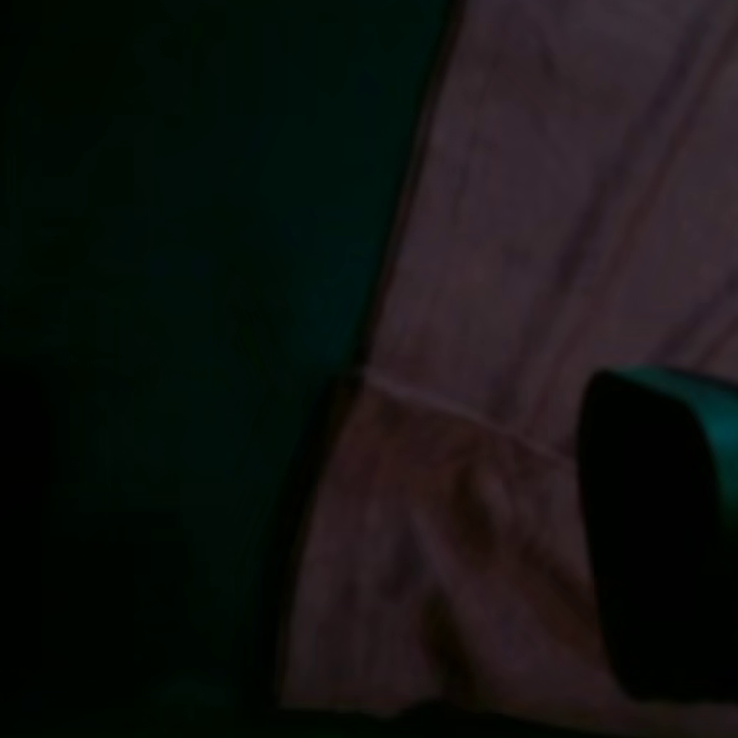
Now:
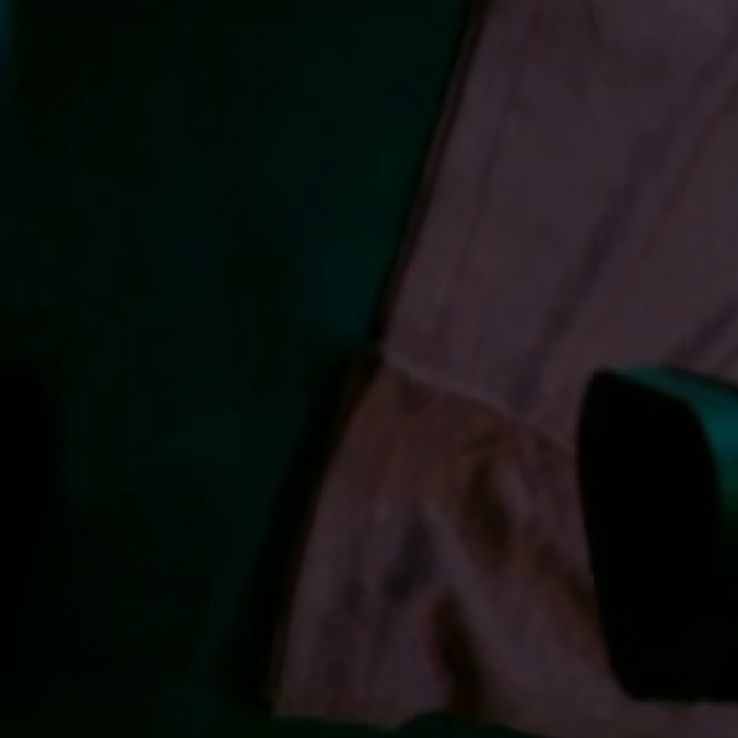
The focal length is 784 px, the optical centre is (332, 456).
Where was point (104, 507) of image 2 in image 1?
[120, 524]
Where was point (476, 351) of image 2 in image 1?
[454, 368]
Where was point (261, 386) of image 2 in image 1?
[256, 410]
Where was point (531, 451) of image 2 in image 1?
[509, 456]
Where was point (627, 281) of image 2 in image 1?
[596, 294]
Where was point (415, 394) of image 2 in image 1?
[397, 410]
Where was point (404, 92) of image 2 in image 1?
[373, 140]
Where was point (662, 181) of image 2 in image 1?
[624, 201]
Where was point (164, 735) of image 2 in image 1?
[184, 728]
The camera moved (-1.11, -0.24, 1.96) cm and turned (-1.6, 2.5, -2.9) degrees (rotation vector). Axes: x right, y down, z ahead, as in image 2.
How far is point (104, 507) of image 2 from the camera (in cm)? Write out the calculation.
In image 1: (120, 524)
Lens distortion: small
With the camera's turn undone = (120, 524) rotated by (1.6, -2.5, 2.9) degrees = (81, 491)
Shift in x = 81 - 104 = -23 px
Pixels from centre = 81 - 332 = -251 px
Depth = (focal length × move right - pixels from centre × move ahead) / shift = (784 × (-1.11) - (-251) × 1.96) / (-23) = (-870.24 - (-491.96)) / (-23) = -378.28 / (-23) = 16.4 cm
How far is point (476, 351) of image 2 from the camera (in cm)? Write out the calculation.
In image 1: (454, 368)
Lens distortion: small
With the camera's turn undone = (454, 368) rotated by (1.6, -2.5, 2.9) degrees = (424, 352)
Shift in x = 424 - 476 = -52 px
Pixels from centre = 424 - 332 = 92 px
Depth = (focal length × move right - pixels from centre × move ahead) / shift = (784 × (-1.11) - 92 × 1.96) / (-52) = (-870.24 - 180.32) / (-52) = -1050.56 / (-52) = 20.2 cm
